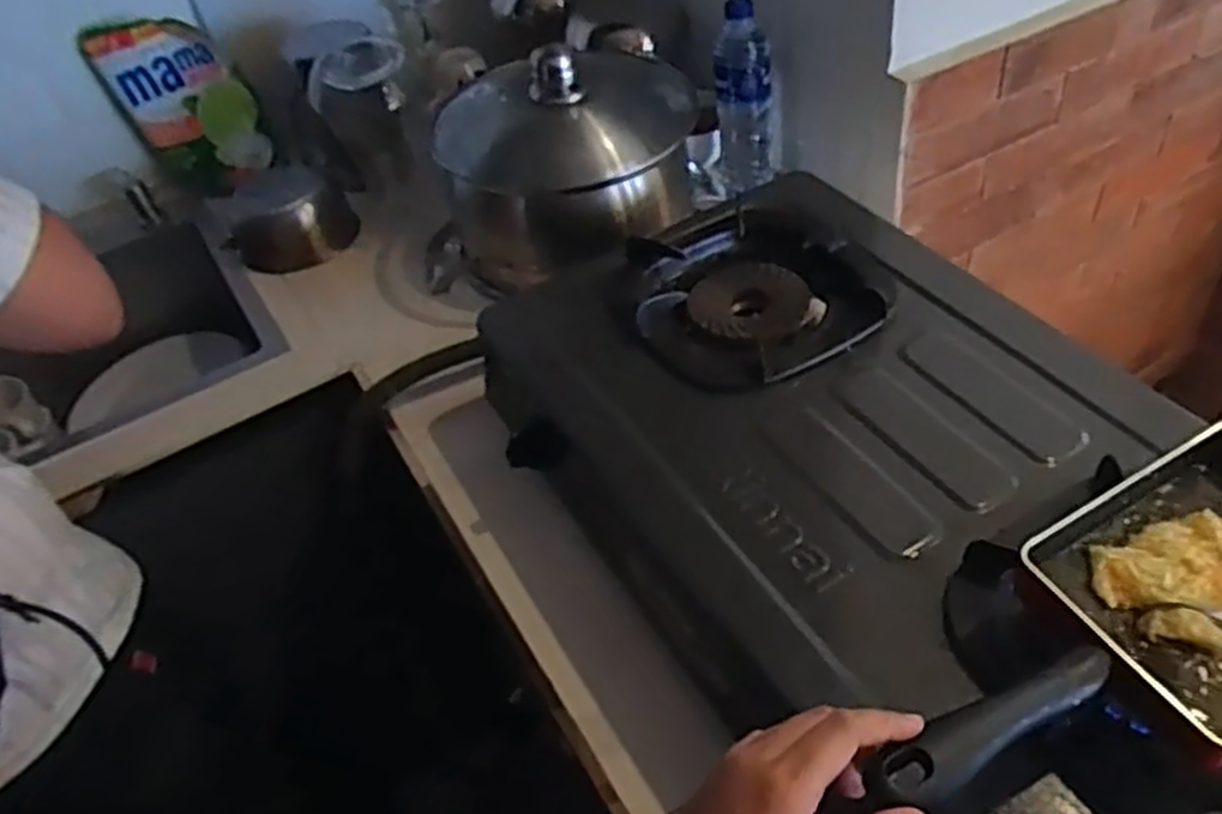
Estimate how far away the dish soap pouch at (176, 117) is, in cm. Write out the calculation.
Edge pixels: (101, 24), (227, 191)
Actual span ≈ 27.8 cm
Apparent span = √((227 − 101)² + (191 − 24)²) = 209 px
Focal length ≈ 870 px
Distance = focal length × actual span / apparent span = 870 × 27.8 / 209 = 115.7 cm
